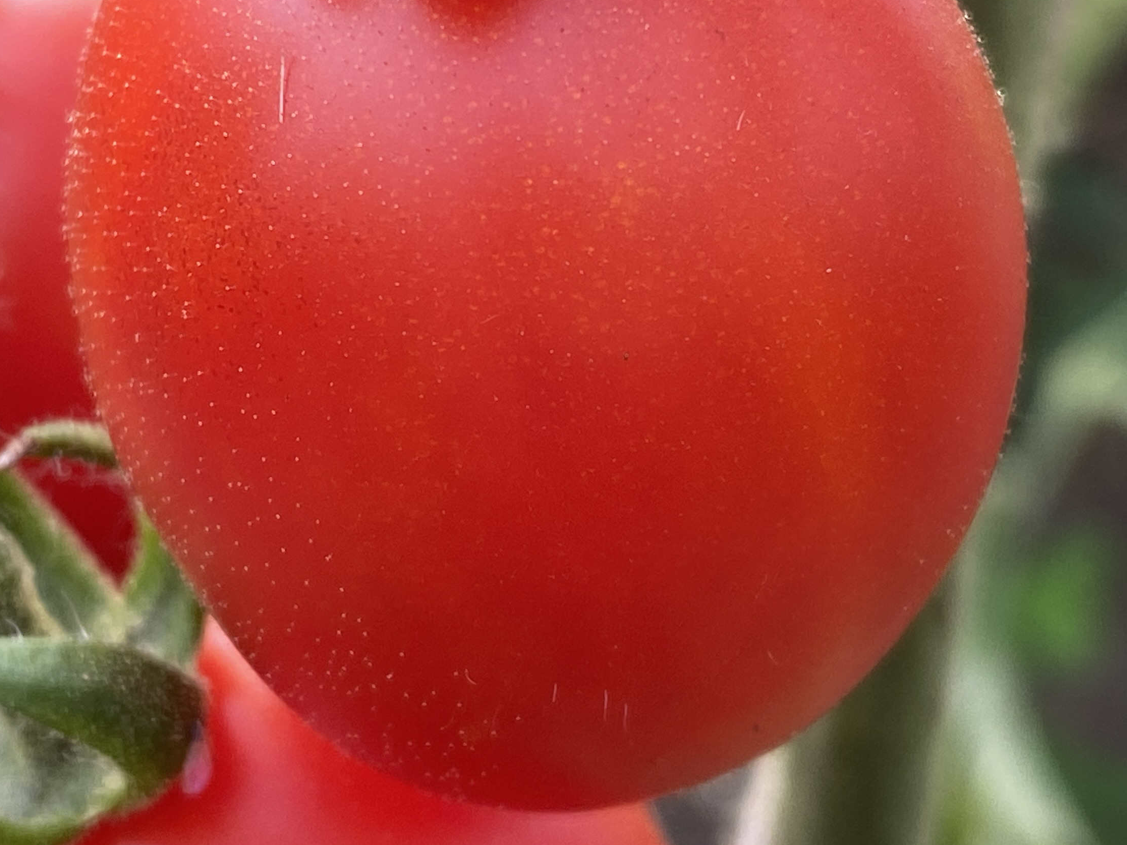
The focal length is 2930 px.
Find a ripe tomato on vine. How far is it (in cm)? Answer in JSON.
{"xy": [551, 310], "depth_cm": 10.5}
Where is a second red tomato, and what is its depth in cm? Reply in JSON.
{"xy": [19, 203], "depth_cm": 14.7}
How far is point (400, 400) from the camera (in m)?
0.106
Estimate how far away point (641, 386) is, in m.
0.105
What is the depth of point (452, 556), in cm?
10.8
